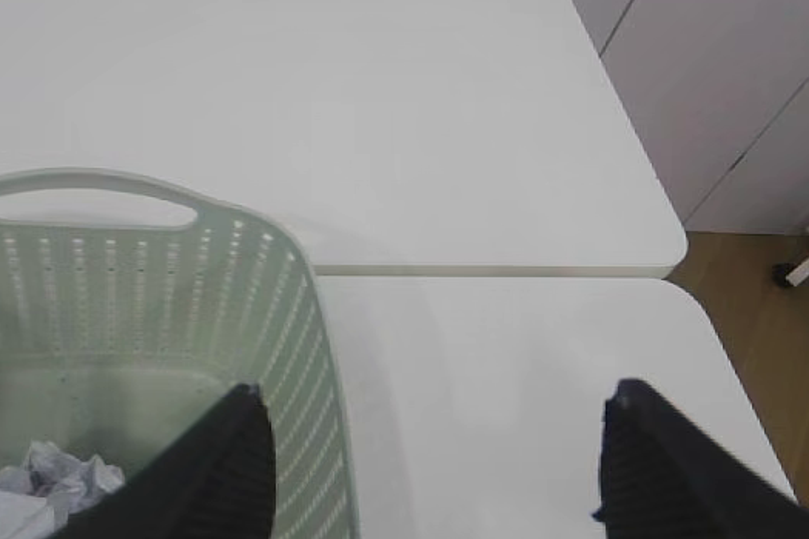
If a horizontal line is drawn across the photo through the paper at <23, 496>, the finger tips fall above it.
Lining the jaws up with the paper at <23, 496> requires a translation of 12.0 cm to the left and 8.7 cm down.
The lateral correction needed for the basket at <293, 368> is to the left.
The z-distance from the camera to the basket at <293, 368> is 28.5 cm.
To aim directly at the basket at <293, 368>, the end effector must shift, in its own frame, down.
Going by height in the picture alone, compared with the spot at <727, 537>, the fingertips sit higher.
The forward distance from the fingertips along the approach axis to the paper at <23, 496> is 7.7 cm.
